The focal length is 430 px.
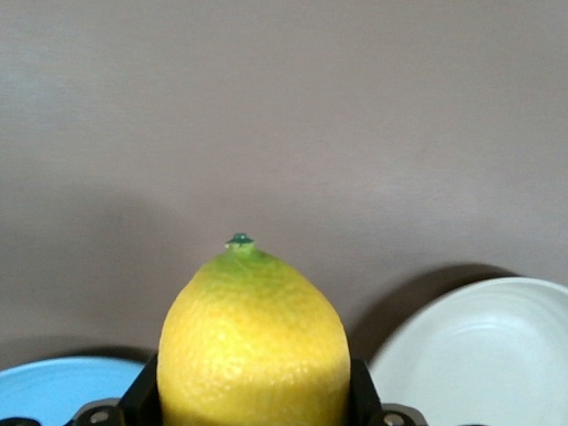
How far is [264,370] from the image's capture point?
0.114 metres

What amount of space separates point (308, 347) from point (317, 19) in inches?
7.52

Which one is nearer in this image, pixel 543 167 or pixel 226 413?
pixel 226 413

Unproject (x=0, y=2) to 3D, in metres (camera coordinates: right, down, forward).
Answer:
(-0.139, -0.103, 0.211)

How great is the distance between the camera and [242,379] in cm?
11.3

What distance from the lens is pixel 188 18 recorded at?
0.751 ft

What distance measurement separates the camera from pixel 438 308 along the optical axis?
0.255 metres

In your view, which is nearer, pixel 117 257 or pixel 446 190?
pixel 117 257

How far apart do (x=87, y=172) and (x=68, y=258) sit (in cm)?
4.8

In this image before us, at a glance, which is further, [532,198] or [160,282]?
[532,198]

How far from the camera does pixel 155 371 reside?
0.457 feet

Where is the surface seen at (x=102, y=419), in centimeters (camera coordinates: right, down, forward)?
(-4.7, 5.4, 10.9)

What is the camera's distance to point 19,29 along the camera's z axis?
0.214 meters

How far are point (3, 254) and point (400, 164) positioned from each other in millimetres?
228

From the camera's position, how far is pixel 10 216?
0.222 m

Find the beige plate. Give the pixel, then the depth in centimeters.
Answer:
(502,367), 28.1 centimeters

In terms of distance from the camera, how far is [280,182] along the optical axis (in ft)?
0.816

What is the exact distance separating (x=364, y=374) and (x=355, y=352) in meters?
0.135

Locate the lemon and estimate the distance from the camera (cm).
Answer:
(253,363), 11.4 cm
